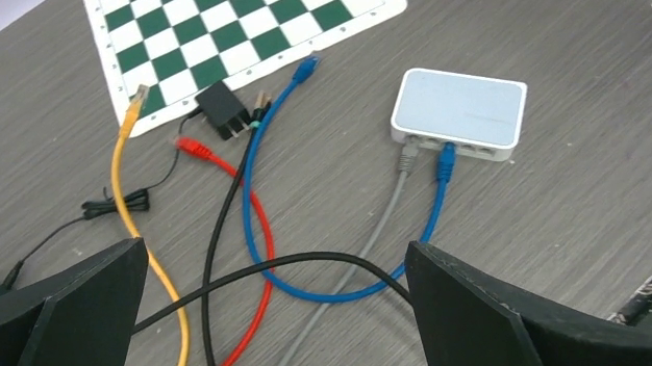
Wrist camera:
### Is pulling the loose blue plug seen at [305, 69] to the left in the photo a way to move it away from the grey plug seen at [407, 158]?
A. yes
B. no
A. yes

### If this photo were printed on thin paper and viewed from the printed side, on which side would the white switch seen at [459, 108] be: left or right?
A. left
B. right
B. right

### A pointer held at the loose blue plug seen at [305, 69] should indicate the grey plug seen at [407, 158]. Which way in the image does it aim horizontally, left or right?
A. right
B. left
A. right

